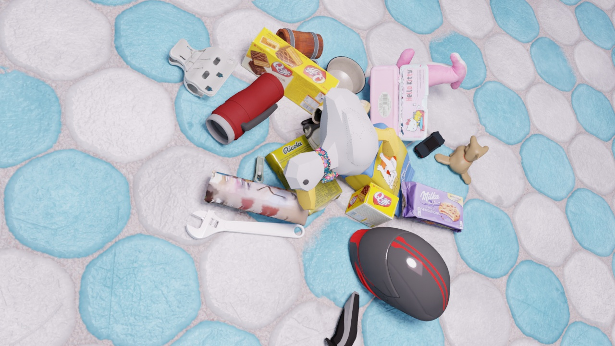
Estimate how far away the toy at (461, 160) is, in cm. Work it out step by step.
Edge pixels: (434, 155), (470, 183)
Actual size across the line of sight ≈ 12.9 cm
Size in pixels = sqrt((470 - 434)^2 + (183 - 155)^2) = 46 px
Focal length ≈ 440 px
Depth = focal length * actual size / size in pixels = 440 * 12.9 / 46 = 123.4 cm
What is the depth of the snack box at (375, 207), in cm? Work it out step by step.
Edge pixels: (351, 195), (393, 217)
Actual size across the line of sight ≈ 11.8 cm
Size in pixels = sqrt((393 - 351)^2 + (217 - 195)^2) = 47 px
Depth = focal length * actual size / size in pixels = 440 * 11.8 / 47 = 110.5 cm
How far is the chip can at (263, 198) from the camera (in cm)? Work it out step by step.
Edge pixels: (207, 186), (308, 211)
Actual size across the line of sight ≈ 23.0 cm
Size in pixels = sqrt((308 - 207)^2 + (211 - 186)^2) = 104 px
Depth = focal length * actual size / size in pixels = 440 * 23.0 / 104 = 97.3 cm
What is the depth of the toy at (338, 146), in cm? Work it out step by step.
Edge pixels: (361, 104), (305, 204)
Actual size across the line of sight ≈ 24.5 cm
Size in pixels = sqrt((361 - 305)^2 + (204 - 104)^2) = 115 px
Depth = focal length * actual size / size in pixels = 440 * 24.5 / 115 = 93.7 cm
